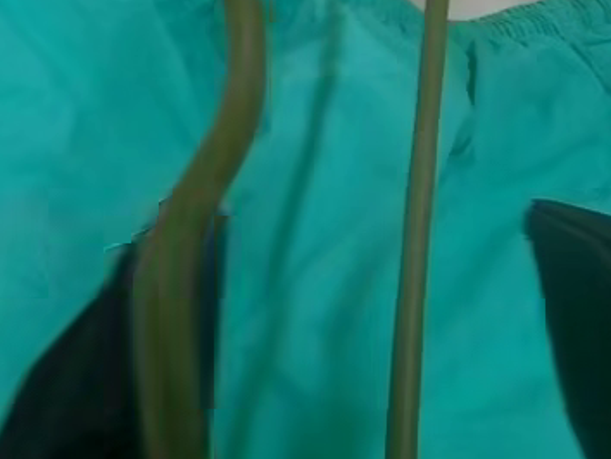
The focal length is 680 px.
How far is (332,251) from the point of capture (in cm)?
17.6

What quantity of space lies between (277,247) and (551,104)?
0.128 meters

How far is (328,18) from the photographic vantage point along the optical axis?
7.86 inches

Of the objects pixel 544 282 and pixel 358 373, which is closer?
pixel 544 282

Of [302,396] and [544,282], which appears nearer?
[544,282]

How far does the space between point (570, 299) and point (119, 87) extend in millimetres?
172

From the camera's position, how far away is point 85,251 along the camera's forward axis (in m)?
0.186

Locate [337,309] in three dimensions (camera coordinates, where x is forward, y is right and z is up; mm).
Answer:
(174, 8, -20)

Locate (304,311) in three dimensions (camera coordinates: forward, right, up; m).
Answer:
(0.172, 0.000, -0.020)

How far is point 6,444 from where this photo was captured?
0.213ft

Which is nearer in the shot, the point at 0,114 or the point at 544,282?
the point at 544,282

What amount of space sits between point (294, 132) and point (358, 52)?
0.103 ft

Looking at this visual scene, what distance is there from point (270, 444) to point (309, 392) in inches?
0.58

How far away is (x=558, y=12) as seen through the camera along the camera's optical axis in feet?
0.830

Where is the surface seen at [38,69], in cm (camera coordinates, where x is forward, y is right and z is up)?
(22.0, -8.7, 5.2)

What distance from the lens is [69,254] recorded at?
0.607 feet

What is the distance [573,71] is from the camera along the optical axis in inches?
9.66

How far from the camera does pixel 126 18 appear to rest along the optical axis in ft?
0.742

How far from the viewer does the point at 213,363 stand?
87mm

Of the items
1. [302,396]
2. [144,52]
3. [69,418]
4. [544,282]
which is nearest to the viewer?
[69,418]

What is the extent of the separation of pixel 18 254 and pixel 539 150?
0.558 feet

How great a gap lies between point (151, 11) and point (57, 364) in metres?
0.180

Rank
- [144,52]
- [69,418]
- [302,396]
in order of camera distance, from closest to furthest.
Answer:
[69,418] → [302,396] → [144,52]
